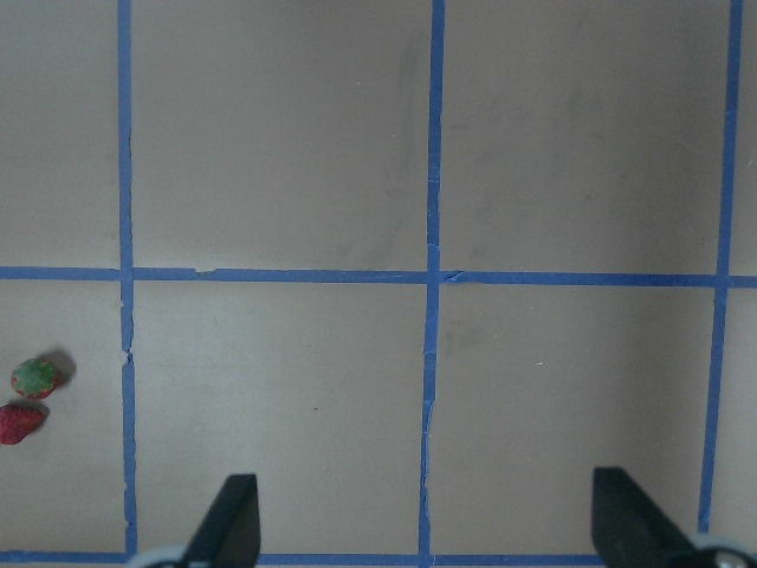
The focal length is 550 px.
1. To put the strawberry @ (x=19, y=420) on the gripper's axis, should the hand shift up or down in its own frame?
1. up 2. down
2. down
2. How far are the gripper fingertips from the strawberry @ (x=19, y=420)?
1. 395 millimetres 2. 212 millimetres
1. 395 millimetres
